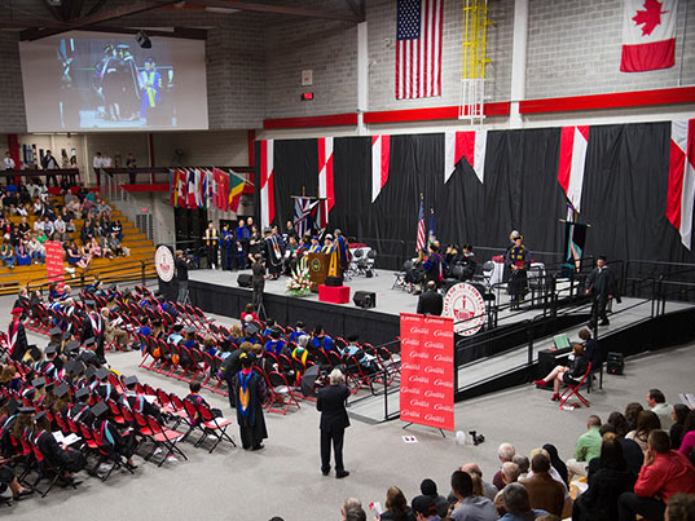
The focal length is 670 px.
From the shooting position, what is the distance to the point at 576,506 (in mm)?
4857

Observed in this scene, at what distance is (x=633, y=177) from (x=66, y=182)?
20555mm

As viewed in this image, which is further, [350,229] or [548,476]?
[350,229]

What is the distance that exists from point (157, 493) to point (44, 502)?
4.16 feet

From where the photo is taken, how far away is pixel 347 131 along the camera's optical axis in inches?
894

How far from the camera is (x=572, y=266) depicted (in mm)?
14940

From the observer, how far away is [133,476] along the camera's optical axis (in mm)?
8158

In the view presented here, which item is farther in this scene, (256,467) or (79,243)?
(79,243)

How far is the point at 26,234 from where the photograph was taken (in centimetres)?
2229

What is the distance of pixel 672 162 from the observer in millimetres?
15198

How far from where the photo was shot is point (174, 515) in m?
7.18

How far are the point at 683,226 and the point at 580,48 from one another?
16.6 feet

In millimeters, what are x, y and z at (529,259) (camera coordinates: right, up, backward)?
(4452, 31, -16440)

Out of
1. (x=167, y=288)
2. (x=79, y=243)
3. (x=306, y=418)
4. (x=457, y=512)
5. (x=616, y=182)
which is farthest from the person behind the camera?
(x=79, y=243)

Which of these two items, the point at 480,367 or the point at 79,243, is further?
the point at 79,243

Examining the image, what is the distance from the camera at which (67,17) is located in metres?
21.6

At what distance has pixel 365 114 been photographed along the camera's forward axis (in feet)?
72.1

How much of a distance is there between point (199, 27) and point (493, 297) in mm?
16745

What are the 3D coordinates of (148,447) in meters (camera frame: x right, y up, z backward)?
(-2.74, -2.57, -9.06)

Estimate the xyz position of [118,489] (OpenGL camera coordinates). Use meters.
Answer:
(-2.72, -2.72, -7.83)

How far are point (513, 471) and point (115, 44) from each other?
903 inches

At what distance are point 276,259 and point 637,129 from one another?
9.85 meters

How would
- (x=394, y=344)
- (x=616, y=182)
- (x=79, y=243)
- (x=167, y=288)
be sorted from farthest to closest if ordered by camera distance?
(x=79, y=243) → (x=167, y=288) → (x=616, y=182) → (x=394, y=344)
